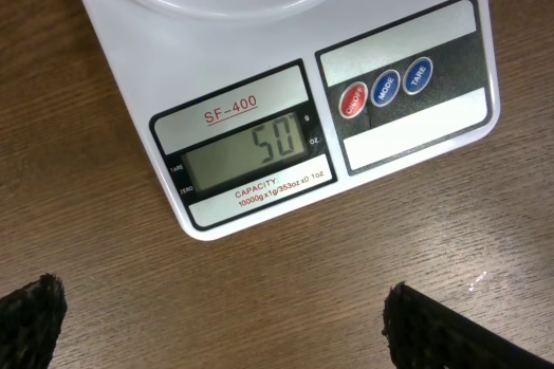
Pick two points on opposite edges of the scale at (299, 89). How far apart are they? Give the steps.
True size ≈ 16.2 cm
Opposite edges: (130, 114), (499, 114)
Size in the image = 499 - 130 = 369 px
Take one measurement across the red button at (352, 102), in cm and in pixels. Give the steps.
True size ≈ 1.6 cm
Opposite edges: (344, 118), (362, 83)
Size in the image = sqrt((362 - 344)^2 + (118 - 83)^2) = 39 px
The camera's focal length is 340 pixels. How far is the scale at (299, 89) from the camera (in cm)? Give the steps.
Depth = focal length * true size / size in the image = 340 * 16.2 / 369 = 14.9 cm
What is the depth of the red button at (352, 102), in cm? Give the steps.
Depth = focal length * true size / size in the image = 340 * 1.6 / 39 = 13.9 cm
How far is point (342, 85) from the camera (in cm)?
14.5
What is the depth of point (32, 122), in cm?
16.5
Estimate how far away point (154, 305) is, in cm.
18.1
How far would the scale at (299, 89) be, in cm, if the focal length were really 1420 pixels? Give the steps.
Depth = focal length * true size / size in the image = 1420 * 16.2 / 369 = 62.3 cm
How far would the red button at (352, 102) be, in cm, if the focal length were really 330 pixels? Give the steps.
Depth = focal length * true size / size in the image = 330 * 1.6 / 39 = 13.5 cm
